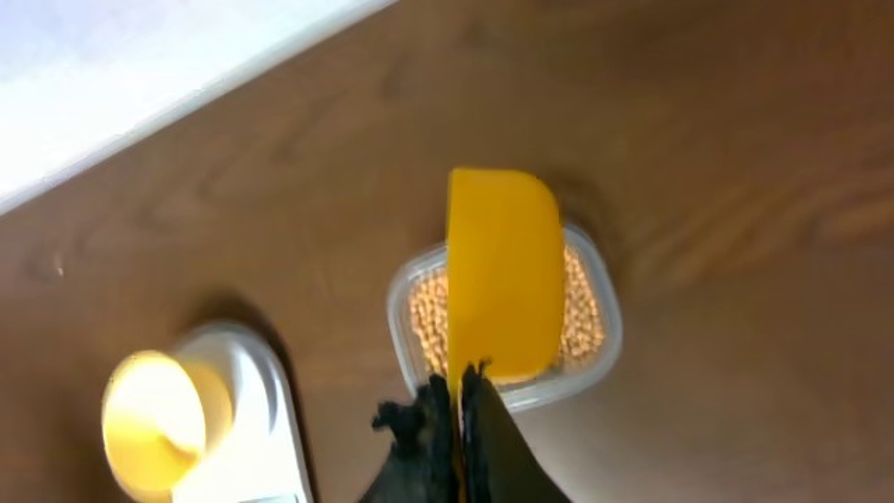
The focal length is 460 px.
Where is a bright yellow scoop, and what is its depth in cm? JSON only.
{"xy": [504, 232], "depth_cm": 10.8}
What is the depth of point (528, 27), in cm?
41.1
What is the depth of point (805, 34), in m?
0.345
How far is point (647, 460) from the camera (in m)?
0.348
